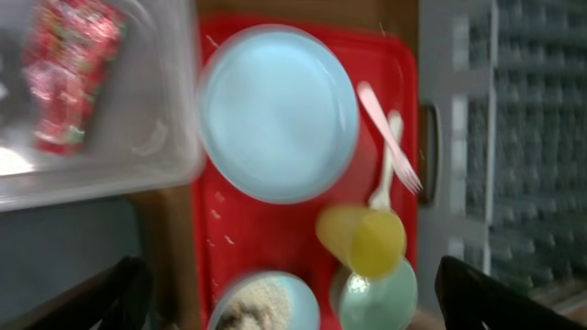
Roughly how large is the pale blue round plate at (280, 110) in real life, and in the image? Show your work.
True span ≈ 19.0 cm
Edge pixels: (274, 26), (284, 202)
Span in pixels = sqrt((284 - 274)^2 + (202 - 26)^2) = 176 px
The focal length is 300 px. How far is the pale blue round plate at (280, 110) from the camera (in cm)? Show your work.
Depth = focal length * true span / span in pixels = 300 * 19.0 / 176 = 32.4 cm
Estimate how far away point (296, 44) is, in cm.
33.0
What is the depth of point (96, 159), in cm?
26.6
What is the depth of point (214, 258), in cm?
31.9
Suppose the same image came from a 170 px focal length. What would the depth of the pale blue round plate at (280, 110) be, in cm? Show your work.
Depth = focal length * true span / span in pixels = 170 * 19.0 / 176 = 18.4 cm
